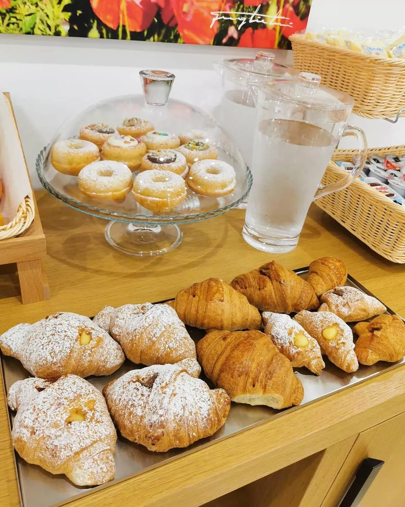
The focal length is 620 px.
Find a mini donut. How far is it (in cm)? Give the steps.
Pixel: (105, 180)
Opposite edges: (79, 180), (131, 179)
Span in the image = sqrt((131 - 79)^2 + (180 - 179)^2) = 52 px
Physical span: about 6.8 cm
Depth = focal length * physical span / span in the image = 620 * 6.8 / 52 = 81.1 cm
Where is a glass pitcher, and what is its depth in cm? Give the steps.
Pixel: (294, 156)
Opposite edges: (268, 250), (317, 75)
Span in the image = sqrt((317 - 268)^2 + (250 - 75)^2) = 182 px
Physical span: about 25.6 cm
Depth = focal length * physical span / span in the image = 620 * 25.6 / 182 = 87.2 cm
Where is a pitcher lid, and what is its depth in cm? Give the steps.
Pixel: (308, 93)
Opposite edges: (260, 85), (354, 101)
Span in the image = sqrt((354 - 260)^2 + (101 - 85)^2) = 95 px
Physical span: about 13.2 cm
Depth = focal length * physical span / span in the image = 620 * 13.2 / 95 = 86.1 cm
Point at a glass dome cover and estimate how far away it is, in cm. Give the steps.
Pixel: (162, 122)
Opposite edges: (38, 156), (241, 156)
Span in the image = 241 - 38 = 203 px
Physical span: about 29.3 cm
Depth = focal length * physical span / span in the image = 620 * 29.3 / 203 = 89.5 cm
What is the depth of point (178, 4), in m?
0.907
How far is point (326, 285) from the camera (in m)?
0.816
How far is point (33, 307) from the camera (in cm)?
76.8
